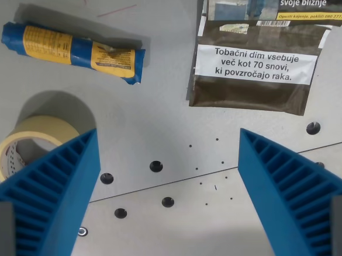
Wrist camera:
Let me know the depth of the point at (49, 19). Answer: 15.7 in.
From the point at (272, 46), how far is the brown tobacco pouch seen at (251, 75)? Answer: 1.6 in.
The point at (57, 90) is how far from the point at (259, 34)? Answer: 9.7 in.
I'd like the distance from the camera to the point at (57, 90). Answer: 17.0 in.
